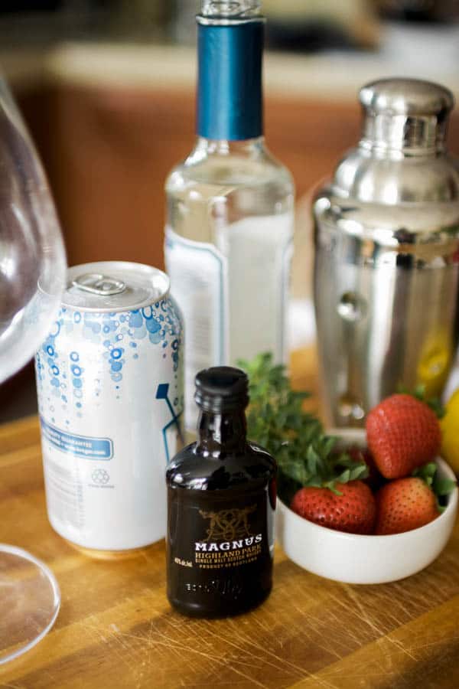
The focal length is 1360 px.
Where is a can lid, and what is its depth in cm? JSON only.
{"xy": [114, 286], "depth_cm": 60.6}
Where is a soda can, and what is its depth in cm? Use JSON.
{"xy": [111, 406], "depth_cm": 59.0}
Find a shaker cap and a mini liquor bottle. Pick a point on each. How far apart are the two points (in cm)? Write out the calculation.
Shaker cap: pixel (405, 115), depth ≈ 68.0 cm
Mini liquor bottle: pixel (221, 506), depth ≈ 56.3 cm
Gap across the image ≈ 20.4 cm
Depth gap = 68.0 - 56.3 = 11.7 cm
Total distance = sqrt(gap across the image^2 + depth gap^2) = sqrt(20.4^2 + 11.7^2) = 23.5 cm
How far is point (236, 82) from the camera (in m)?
0.66
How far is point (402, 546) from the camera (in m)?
0.60
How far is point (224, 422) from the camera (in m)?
0.56
